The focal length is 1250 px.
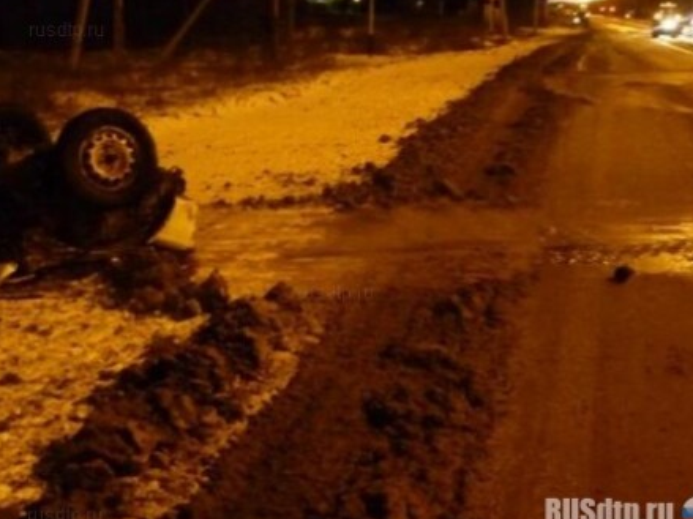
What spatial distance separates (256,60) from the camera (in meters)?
31.3

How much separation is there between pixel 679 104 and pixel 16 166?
1540cm

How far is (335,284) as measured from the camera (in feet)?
29.3

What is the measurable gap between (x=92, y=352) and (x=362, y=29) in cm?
4540

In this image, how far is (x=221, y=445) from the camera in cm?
585

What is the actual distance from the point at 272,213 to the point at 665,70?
22.8m

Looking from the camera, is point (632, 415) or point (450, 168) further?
point (450, 168)

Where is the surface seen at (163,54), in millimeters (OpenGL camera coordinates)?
(-4219, 4731, -28698)

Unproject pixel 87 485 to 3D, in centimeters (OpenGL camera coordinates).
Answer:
(-111, -97, -532)

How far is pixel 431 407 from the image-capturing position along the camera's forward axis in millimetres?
6272

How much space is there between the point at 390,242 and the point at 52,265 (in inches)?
114

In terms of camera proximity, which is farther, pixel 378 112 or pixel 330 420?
pixel 378 112

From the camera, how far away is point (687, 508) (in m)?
5.21

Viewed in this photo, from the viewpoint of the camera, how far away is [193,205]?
10.5 meters

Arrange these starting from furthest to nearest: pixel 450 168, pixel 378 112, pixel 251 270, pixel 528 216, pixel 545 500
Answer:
1. pixel 378 112
2. pixel 450 168
3. pixel 528 216
4. pixel 251 270
5. pixel 545 500

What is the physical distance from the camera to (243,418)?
619 cm

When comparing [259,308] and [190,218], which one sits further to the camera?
[190,218]

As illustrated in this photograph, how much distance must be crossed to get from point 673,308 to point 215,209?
5003mm

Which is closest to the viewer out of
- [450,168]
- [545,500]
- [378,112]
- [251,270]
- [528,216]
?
[545,500]

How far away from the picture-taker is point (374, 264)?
377 inches

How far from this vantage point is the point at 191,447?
5.83 m

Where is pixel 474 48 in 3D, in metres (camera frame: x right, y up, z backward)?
(4.83, 7.99, -47.48)

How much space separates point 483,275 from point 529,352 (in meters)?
1.94
